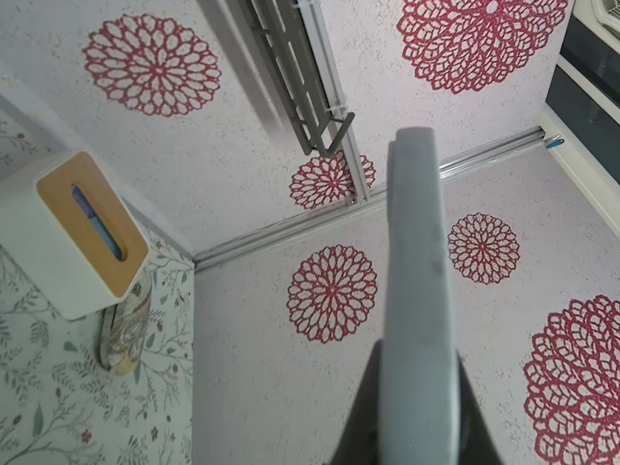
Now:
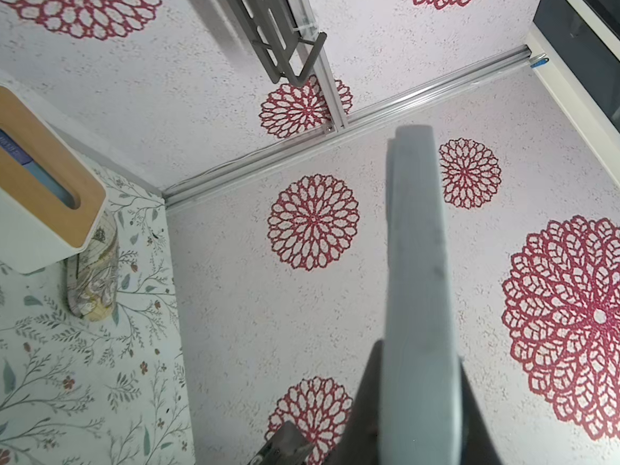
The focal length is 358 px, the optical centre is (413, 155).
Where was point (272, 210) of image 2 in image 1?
[293, 279]
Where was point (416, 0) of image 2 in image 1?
[435, 86]
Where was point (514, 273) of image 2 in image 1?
[535, 355]
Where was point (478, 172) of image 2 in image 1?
[496, 247]
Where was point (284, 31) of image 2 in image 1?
[318, 110]
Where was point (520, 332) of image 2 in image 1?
[545, 424]
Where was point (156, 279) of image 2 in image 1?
[178, 342]
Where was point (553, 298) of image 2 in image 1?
[580, 387]
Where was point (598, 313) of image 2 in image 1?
out of view
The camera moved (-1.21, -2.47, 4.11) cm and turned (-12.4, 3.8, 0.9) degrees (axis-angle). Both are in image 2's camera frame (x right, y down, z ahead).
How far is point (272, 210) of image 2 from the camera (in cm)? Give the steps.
Same point in image 1: (293, 279)
Lens distortion: small, but non-square pixels can throw off triangulation
Depth ≈ 82.6 cm
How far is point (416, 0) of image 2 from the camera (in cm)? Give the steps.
Same point in image 1: (435, 86)
Lens distortion: small, but non-square pixels can throw off triangulation
Depth ≈ 68.9 cm
